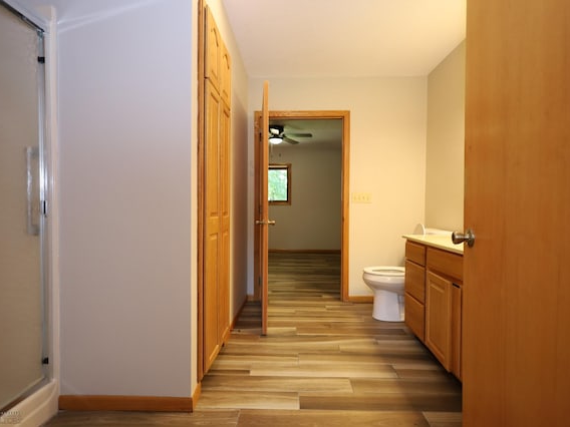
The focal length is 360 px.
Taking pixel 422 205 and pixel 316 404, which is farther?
pixel 422 205

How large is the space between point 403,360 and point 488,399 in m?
1.41

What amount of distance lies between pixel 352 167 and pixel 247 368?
7.94ft

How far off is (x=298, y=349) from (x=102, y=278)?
143 cm

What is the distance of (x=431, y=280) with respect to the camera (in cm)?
230

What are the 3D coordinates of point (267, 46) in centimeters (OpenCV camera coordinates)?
(-16, -149, 319)

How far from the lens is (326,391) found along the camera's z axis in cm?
198

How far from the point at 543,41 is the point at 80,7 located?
192 centimetres

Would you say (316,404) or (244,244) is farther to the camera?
(244,244)

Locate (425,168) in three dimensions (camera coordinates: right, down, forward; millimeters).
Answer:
(1522, -482, 3874)

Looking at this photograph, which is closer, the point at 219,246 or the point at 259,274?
the point at 219,246

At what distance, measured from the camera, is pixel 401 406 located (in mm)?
1832

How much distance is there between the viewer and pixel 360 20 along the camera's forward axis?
2.76 metres

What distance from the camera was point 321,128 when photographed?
6162 mm

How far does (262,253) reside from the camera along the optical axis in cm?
283

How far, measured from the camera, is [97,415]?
5.67ft

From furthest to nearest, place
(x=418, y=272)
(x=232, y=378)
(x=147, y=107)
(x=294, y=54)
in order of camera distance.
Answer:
(x=294, y=54) → (x=418, y=272) → (x=232, y=378) → (x=147, y=107)

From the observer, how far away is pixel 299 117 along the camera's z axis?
12.8 feet

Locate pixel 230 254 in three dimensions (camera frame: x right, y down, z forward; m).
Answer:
(-0.44, 0.33, 2.87)

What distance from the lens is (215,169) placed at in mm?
2200

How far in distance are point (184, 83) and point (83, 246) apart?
3.09ft

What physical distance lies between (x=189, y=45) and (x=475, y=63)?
1.28m

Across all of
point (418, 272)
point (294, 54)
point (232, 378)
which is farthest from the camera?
point (294, 54)
